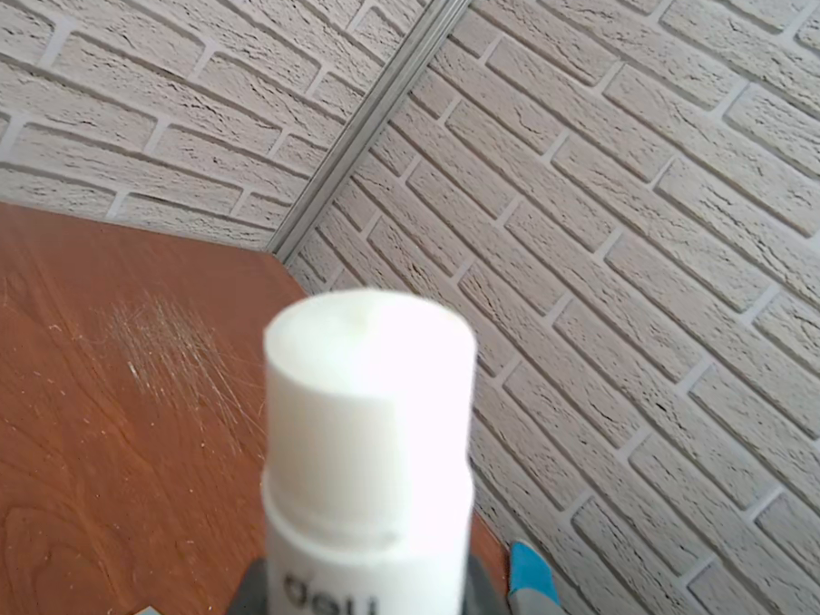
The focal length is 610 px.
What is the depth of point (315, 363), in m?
0.063
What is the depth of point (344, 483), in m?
0.062
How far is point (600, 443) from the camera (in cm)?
68.2
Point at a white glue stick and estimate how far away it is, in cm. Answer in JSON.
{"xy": [366, 485], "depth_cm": 6.2}
